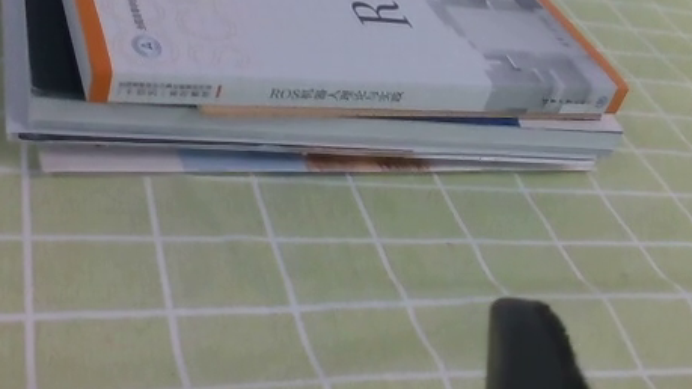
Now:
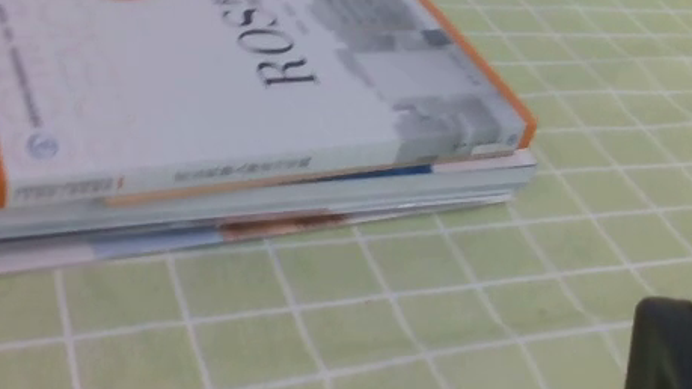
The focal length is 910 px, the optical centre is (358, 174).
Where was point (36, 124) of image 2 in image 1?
[141, 27]
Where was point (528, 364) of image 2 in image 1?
[611, 318]
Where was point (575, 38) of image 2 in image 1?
[653, 36]
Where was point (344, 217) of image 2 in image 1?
[427, 163]
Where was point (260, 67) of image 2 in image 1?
[354, 5]
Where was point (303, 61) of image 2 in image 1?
[396, 5]
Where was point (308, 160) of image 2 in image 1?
[400, 95]
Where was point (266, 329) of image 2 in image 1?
[348, 255]
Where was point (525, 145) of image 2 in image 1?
[613, 110]
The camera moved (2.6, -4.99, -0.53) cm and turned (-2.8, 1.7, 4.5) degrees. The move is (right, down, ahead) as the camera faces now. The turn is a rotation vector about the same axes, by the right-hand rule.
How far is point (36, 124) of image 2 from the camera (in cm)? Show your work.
Same point in image 1: (141, 27)
Lens distortion: small
With the camera's turn undone = (141, 27) rotated by (2.8, -1.7, -4.5) degrees = (97, -1)
Shift in y = -1 - 124 = -125 px
Pixels from centre = -1 - 174 = -175 px
Depth = (focal length · move down - pixels from centre · move ahead) / shift = (910 · (-4.99) - (-175) · (-0.53)) / (-125) = (-4540.9 - 92.75) / (-125) = -4633.65 / (-125) = 37.1 cm
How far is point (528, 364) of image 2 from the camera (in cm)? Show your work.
Same point in image 1: (611, 318)
Lens distortion: small
With the camera's turn undone = (611, 318) rotated by (2.8, -1.7, -4.5) degrees = (589, 253)
Shift in y = 253 - 364 = -111 px
Pixels from centre = 253 - 174 = 79 px
Depth = (focal length · move down - pixels from centre · move ahead) / shift = (910 · (-4.99) - 79 · (-0.53)) / (-111) = (-4540.9 - (-41.87)) / (-111) = -4499.03 / (-111) = 40.5 cm
